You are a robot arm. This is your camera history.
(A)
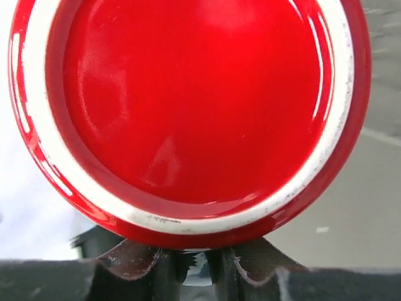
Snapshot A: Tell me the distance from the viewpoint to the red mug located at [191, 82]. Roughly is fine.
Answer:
Roughly 8 cm.
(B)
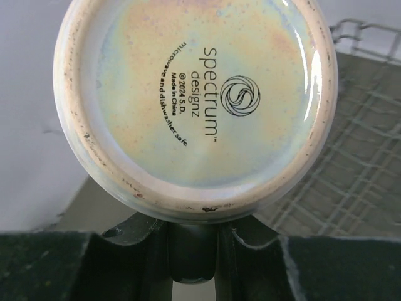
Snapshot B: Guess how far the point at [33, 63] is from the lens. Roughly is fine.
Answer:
Roughly 49 cm.
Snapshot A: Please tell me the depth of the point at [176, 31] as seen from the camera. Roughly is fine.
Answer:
Roughly 8 cm.
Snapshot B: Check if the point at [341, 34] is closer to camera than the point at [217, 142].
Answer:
No.
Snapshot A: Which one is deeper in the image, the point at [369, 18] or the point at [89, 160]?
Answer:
The point at [369, 18].
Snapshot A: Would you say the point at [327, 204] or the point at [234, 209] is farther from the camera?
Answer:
The point at [327, 204].
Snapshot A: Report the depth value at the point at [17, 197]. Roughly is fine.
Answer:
Roughly 76 cm.
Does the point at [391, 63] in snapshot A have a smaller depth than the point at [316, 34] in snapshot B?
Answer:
No.
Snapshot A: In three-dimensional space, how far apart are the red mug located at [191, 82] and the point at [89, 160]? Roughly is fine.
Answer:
Roughly 3 cm.
